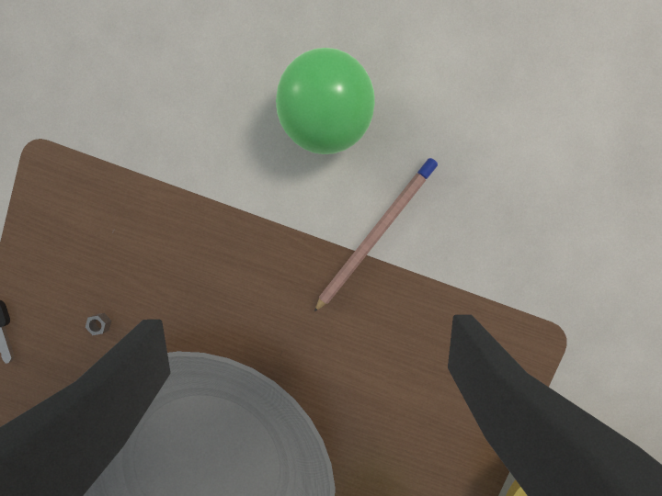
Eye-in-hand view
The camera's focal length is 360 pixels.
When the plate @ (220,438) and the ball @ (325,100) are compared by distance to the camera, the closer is the ball.
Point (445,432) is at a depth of 244 mm.
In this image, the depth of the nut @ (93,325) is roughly 249 mm.
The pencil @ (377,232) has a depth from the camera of 226 mm.
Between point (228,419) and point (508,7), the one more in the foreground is point (508,7).
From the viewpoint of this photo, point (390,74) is 222 mm away.
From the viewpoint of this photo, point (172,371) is 234 mm away.
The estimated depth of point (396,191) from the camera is 229 mm.
